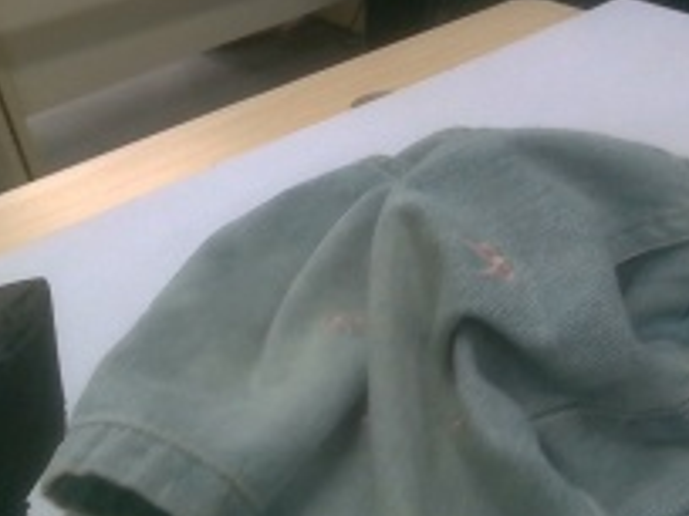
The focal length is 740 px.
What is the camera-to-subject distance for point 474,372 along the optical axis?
21.3 cm

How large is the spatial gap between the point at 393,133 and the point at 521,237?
0.823 feet

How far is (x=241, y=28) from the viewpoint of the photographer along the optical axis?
5.693ft

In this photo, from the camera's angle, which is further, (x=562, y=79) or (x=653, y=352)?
(x=562, y=79)

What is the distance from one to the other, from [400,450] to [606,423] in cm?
7.0

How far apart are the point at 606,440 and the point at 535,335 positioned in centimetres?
5.0

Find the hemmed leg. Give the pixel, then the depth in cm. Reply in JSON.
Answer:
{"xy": [153, 494], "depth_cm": 18.1}

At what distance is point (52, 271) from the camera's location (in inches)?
14.73

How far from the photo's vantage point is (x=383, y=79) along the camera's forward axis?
576mm

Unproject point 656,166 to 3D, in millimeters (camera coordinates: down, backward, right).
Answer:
(-31, -255, 106)

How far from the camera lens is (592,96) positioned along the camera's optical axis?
0.50m

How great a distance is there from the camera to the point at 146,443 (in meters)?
0.19

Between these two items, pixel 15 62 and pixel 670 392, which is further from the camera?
pixel 15 62

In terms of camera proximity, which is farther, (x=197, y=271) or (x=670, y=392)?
(x=197, y=271)

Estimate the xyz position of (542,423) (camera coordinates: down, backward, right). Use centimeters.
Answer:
(5.3, -23.6, 6.3)

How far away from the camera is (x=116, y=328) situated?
13.37 inches

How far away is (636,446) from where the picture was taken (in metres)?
0.23

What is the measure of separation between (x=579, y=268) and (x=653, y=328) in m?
0.06
